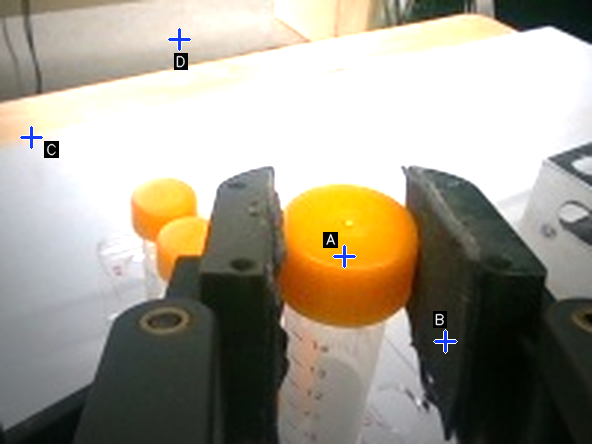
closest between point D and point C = point C
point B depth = 3.5 in
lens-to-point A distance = 3.9 in
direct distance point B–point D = 90.6 in
